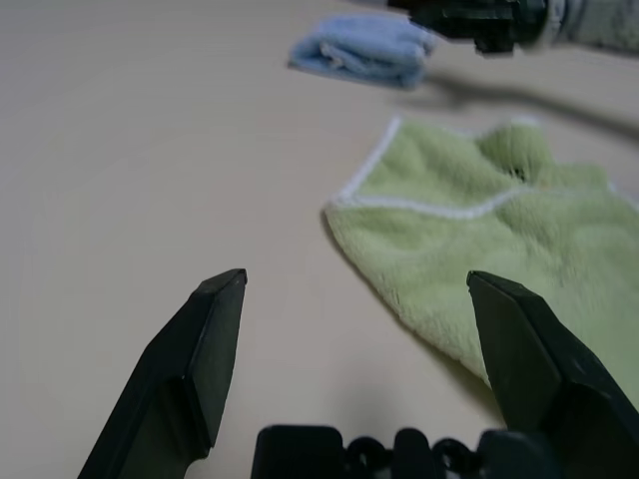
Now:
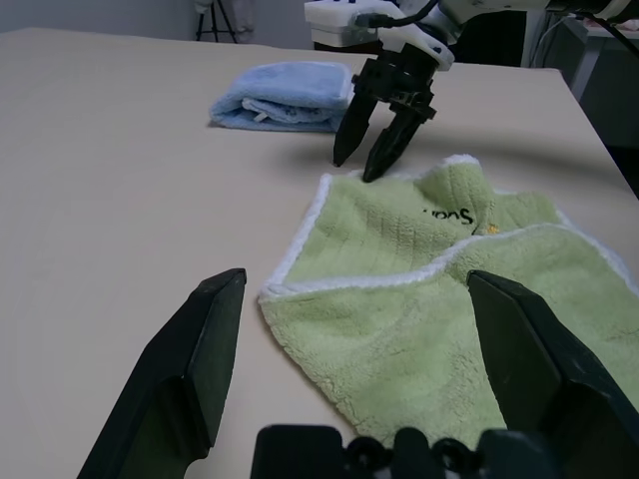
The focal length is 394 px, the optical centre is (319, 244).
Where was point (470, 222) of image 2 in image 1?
[524, 175]
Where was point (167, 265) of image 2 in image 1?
[247, 174]
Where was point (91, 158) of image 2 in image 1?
[182, 80]
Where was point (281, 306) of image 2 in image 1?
[346, 215]
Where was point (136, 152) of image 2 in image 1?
[221, 80]
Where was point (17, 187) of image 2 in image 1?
[120, 95]
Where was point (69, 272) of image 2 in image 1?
[166, 167]
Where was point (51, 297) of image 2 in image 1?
[152, 183]
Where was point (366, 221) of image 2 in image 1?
[427, 163]
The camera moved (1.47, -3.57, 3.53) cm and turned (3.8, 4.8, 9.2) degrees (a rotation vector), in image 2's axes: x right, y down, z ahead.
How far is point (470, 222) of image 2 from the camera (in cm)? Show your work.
Same point in image 1: (524, 175)
Lens distortion: small
With the camera's turn undone = (524, 175) rotated by (-3.8, -4.8, -9.2) degrees = (471, 176)
Parallax in y = 176 - 222 = -46 px
Pixels from centre = 176 - 244 = -68 px
Depth = (focal length × move down - pixels from centre × move ahead) / parallax = (394 × (-3.57) - (-68) × 3.53) / (-46) = (-1406.58 - (-240.04)) / (-46) = -1166.54 / (-46) = 25.4 cm
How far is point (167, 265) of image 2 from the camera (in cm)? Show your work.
Same point in image 1: (247, 174)
Lens distortion: small
With the camera's turn undone = (247, 174) rotated by (-3.8, -4.8, -9.2) degrees = (205, 215)
Parallax in y = 215 - 265 = -50 px
Pixels from centre = 215 - 244 = -29 px
Depth = (focal length × move down - pixels from centre × move ahead) / parallax = (394 × (-3.57) - (-29) × 3.53) / (-50) = (-1406.58 - (-102.37)) / (-50) = -1304.21 / (-50) = 26.1 cm
